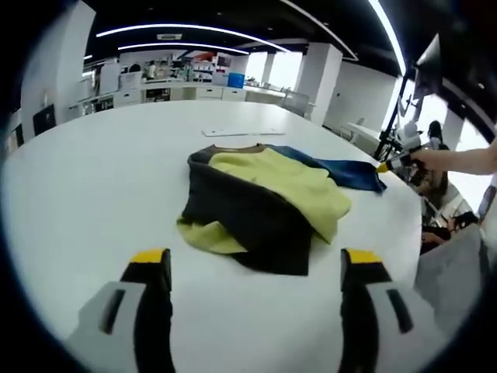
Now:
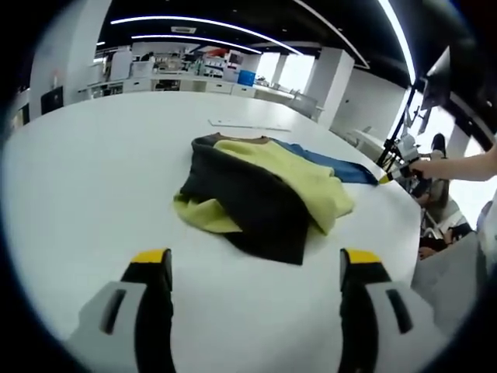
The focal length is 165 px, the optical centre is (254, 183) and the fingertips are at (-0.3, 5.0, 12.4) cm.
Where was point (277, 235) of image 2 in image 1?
[281, 250]
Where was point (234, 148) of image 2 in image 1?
[230, 160]
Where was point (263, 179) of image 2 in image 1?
[261, 194]
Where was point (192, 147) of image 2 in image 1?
[189, 165]
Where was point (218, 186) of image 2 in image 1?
[218, 206]
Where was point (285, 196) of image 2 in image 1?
[284, 207]
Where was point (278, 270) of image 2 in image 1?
[284, 282]
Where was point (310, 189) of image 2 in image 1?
[307, 197]
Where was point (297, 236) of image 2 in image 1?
[301, 248]
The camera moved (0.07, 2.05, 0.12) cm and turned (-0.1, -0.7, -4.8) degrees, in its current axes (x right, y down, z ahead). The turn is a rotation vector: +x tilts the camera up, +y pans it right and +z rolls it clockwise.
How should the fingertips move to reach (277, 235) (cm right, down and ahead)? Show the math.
Match in image 1: (281, 250)
Lens distortion: too large to triangulate
Estimated depth ≈ 17.1 cm
Right of the camera ≈ 2.5 cm
Down from the camera ≈ 5.7 cm
Offset = (right, down, depth) − fingertips = (2.5, 5.7, 17.1) − (-0.3, 5.0, 12.4) = (2.8, 0.7, 4.7) cm
Between the fingers? no
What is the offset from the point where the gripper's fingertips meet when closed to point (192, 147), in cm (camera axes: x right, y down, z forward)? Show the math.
Match in image 1: (189, 165)
Lens distortion: too large to triangulate
Estimated depth ≈ 25.9 cm
Right of the camera ≈ -10.4 cm
Down from the camera ≈ -6.1 cm
Offset = (right, down, depth) − fingertips = (-10.4, -6.1, 25.9) − (-0.3, 5.0, 12.4) = (-10.1, -11.1, 13.5) cm
Between the fingers? no
